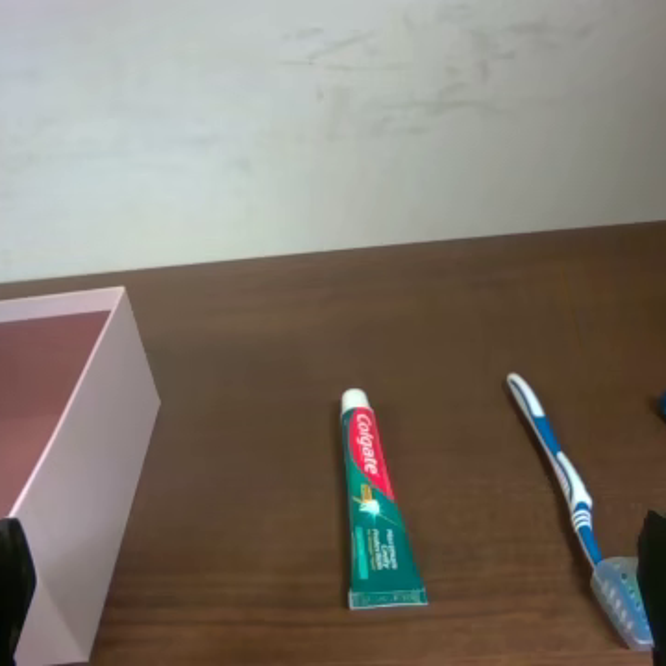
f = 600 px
I'm trying to aim at the toothbrush near (629,613) — tell me the sideways and up/down shift. Roughly is fine.
0.05 meters to the right; 0.00 meters down.

In the wrist camera image, what side-to-side and up-down translation aligns the tool tip with the toothpaste tube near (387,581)? Roughly is fine.
0.03 meters to the right; 0.14 meters down.

How far past the fingertips, in the pointing direction, is the toothpaste tube? Roughly is fine.
0.13 meters.

